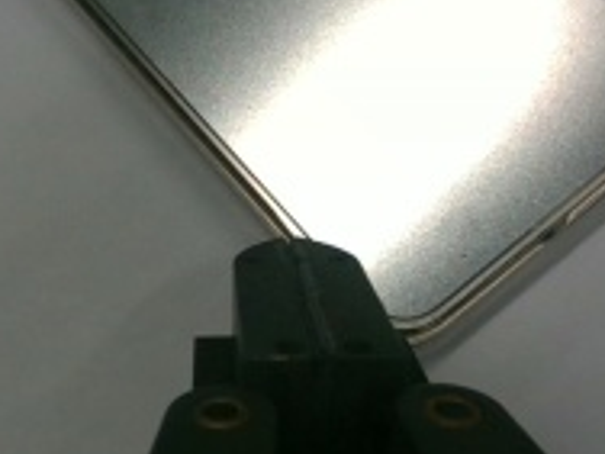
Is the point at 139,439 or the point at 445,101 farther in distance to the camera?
the point at 445,101

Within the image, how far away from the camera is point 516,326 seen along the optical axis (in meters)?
0.109

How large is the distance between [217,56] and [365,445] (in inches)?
3.52

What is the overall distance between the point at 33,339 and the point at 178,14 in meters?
0.068

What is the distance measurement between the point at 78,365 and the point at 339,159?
0.186ft

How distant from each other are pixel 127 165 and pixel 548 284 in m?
0.073

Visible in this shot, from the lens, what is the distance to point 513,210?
0.118 meters

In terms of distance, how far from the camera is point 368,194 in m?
0.121

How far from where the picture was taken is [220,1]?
13.6 cm

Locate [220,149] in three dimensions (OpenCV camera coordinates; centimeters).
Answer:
(-1.5, -1.4, 12.3)

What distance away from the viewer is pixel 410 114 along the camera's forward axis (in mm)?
126

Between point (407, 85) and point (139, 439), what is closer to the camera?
point (139, 439)

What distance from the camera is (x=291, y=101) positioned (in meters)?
0.128

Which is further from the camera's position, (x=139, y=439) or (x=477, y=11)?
(x=477, y=11)

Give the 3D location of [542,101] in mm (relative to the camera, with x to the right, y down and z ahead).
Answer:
(41, -21, 125)

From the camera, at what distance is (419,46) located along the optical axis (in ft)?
0.427

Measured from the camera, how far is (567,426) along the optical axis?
103 millimetres

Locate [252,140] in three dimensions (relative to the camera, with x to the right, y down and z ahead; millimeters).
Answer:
(-9, -16, 126)

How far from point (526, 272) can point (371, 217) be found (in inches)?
1.02

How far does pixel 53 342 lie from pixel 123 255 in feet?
0.061

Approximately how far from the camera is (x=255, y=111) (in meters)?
0.128
